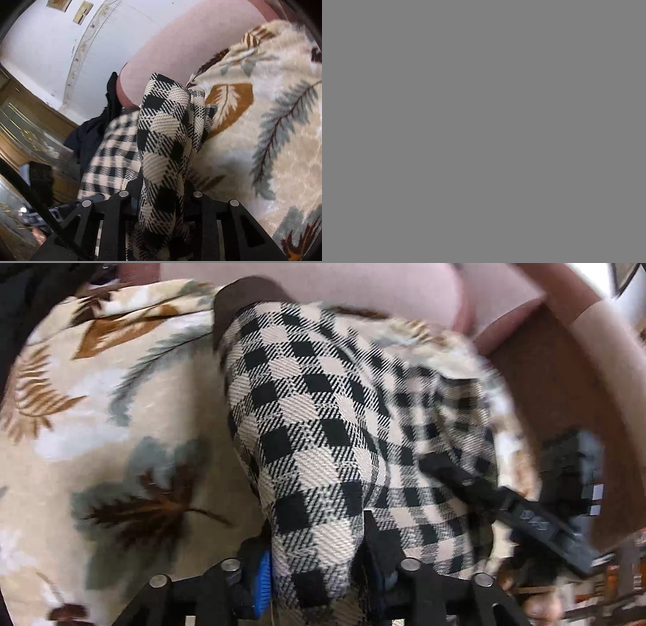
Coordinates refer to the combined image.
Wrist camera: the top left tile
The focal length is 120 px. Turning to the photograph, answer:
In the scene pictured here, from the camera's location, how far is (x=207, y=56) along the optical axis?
31.6 cm

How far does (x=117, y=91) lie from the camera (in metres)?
0.572

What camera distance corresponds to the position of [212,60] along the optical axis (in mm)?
313

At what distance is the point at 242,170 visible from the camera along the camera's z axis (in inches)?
5.52

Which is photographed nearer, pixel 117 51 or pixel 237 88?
pixel 237 88

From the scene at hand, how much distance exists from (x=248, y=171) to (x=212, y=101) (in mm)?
180

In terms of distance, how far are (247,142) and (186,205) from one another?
150 mm

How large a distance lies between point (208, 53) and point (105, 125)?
57.2 cm

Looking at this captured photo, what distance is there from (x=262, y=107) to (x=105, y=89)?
0.955m

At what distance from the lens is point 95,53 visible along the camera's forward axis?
1.959 feet

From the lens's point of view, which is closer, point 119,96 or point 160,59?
point 160,59

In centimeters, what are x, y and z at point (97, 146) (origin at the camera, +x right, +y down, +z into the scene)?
(-31.4, 4.7, 57.3)

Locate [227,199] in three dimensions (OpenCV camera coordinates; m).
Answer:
(0.094, 0.086, 0.135)

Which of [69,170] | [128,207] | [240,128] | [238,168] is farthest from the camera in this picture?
[69,170]

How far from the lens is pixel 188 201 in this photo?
0.070 metres

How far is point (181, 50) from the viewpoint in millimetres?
337

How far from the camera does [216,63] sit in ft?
1.004
